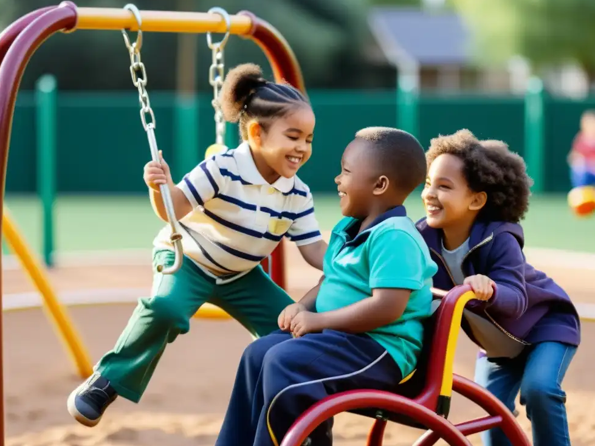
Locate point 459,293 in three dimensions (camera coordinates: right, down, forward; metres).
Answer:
(0.45, 0.19, 2.73)

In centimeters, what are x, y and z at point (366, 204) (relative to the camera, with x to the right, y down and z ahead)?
(19, -5, 271)

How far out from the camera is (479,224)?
304 cm

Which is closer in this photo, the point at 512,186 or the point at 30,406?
the point at 512,186

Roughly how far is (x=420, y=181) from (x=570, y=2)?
2735cm

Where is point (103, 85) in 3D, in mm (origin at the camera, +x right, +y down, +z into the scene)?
(-5851, -4154, 29580)

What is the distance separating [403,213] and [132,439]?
1766mm

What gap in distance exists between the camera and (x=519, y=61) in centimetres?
3506

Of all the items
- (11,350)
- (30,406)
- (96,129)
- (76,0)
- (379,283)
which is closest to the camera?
(379,283)

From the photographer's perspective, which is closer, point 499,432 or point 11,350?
point 499,432

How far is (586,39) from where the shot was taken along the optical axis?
28.8 m

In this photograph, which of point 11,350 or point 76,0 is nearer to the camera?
point 11,350

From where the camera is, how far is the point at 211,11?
12.7ft

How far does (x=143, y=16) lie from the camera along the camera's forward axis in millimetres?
3433

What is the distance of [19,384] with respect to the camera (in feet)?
15.8

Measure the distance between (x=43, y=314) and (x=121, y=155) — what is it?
10.8 meters

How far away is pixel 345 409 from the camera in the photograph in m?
2.52

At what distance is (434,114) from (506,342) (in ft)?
46.5

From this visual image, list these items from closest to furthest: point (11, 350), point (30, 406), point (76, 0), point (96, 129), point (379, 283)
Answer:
point (379, 283)
point (30, 406)
point (11, 350)
point (96, 129)
point (76, 0)

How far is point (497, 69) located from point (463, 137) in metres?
43.9

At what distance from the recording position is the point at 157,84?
97.4 ft

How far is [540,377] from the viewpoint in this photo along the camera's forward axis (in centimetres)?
291

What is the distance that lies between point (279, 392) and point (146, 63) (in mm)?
27712
